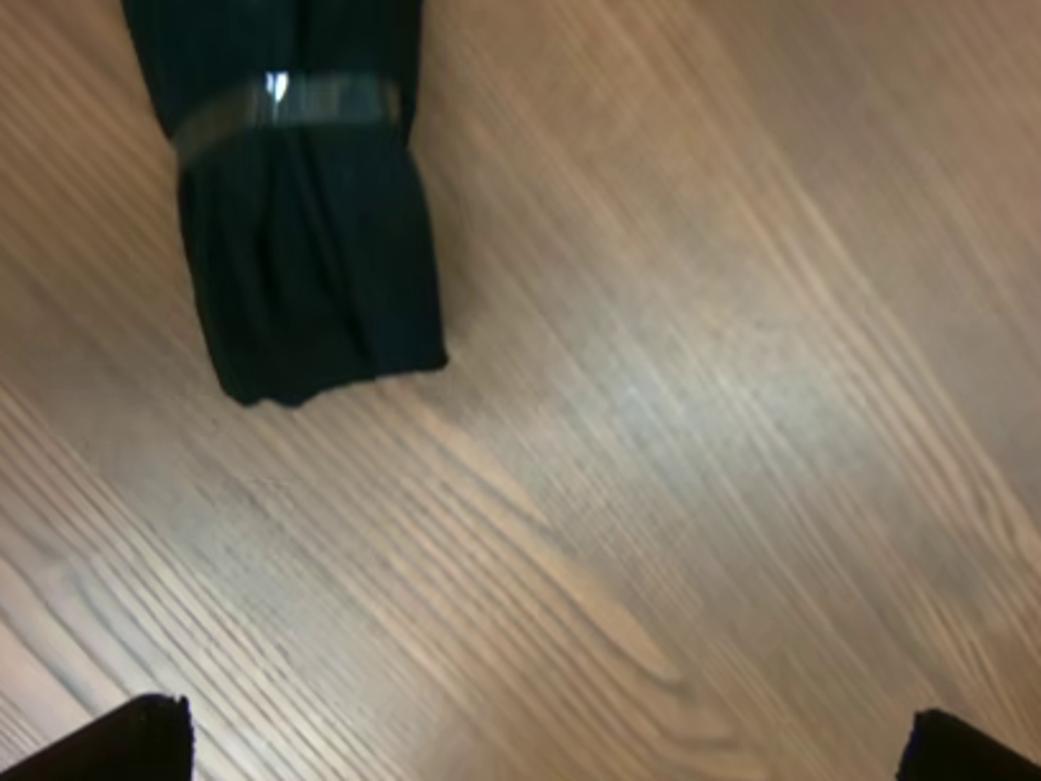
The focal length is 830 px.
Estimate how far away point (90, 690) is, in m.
0.34
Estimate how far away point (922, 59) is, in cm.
31.7
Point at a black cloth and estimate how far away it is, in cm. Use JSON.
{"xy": [302, 195], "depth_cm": 26.4}
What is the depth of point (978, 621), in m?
0.37
